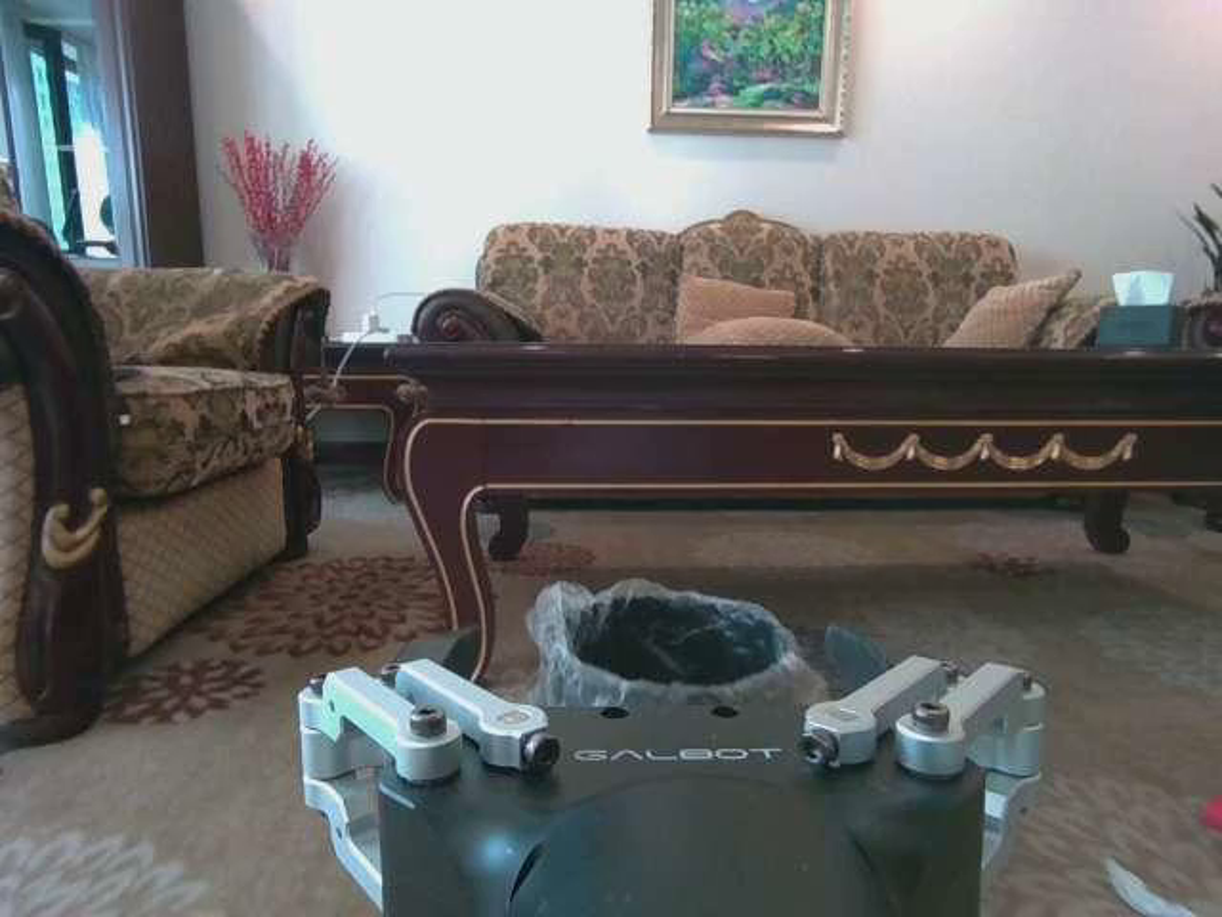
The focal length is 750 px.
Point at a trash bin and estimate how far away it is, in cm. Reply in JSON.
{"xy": [631, 644], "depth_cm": 76.4}
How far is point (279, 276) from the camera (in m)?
1.694
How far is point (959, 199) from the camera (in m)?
3.121
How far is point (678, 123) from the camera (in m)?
3.027
